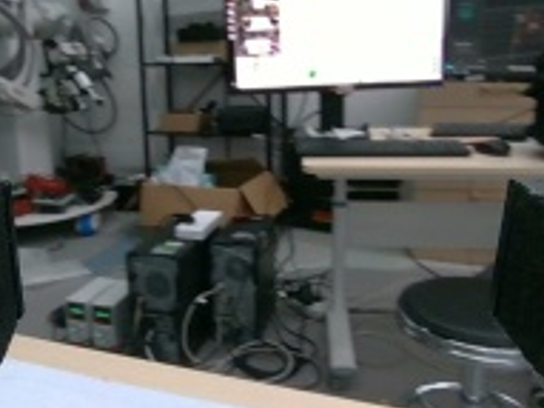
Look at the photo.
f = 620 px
Looking at this photo, is the point at column 180, row 192 farther from the camera than the point at column 408, row 218? Answer: Yes.
So how far away from us is the point at column 514, row 95 in this picture, in m? Answer: Roughly 2.33m.
Checking: how far is the point at column 348, row 81 from my camera right now, in m? Answer: Roughly 1.82m.
Camera distance of the point at column 334, row 15, in m? Answer: Roughly 1.78m.
Give me the direct distance from the point at column 334, row 15 to the point at column 180, row 192. (in m) Answer: Roughly 1.10m.
